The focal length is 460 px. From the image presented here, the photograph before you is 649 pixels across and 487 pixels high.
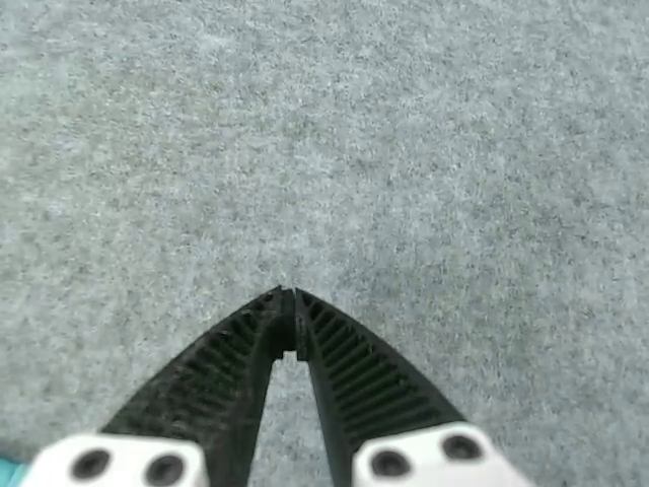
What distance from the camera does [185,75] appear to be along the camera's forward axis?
201 mm

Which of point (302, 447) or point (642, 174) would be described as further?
point (642, 174)

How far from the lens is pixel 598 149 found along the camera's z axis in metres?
0.22

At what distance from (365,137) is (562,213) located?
0.10 m

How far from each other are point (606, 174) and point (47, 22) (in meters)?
0.26

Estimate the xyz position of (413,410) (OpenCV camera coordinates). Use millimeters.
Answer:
(18, 33, 87)

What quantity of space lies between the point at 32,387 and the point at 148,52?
0.466ft

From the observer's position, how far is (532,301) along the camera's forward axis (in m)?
0.20

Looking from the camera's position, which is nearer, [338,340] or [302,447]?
[338,340]

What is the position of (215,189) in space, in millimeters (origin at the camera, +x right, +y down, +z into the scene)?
(-42, -20, 190)

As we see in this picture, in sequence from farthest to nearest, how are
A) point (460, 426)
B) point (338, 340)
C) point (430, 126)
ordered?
1. point (430, 126)
2. point (338, 340)
3. point (460, 426)

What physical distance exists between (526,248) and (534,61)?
0.317 feet

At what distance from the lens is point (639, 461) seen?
18.3 centimetres

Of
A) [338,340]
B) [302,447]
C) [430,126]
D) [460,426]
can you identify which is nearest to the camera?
[460,426]

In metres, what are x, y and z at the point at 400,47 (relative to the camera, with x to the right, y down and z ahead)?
(0.039, -0.090, 0.219)

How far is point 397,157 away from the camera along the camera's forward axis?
20.4cm

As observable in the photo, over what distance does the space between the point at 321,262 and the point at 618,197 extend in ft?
0.47

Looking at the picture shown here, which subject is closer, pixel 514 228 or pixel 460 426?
pixel 460 426

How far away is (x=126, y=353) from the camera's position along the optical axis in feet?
0.56

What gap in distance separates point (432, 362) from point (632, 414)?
0.282 ft

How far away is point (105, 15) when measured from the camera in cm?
20.4

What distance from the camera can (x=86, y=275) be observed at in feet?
0.58

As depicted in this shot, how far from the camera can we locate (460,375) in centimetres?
18.4
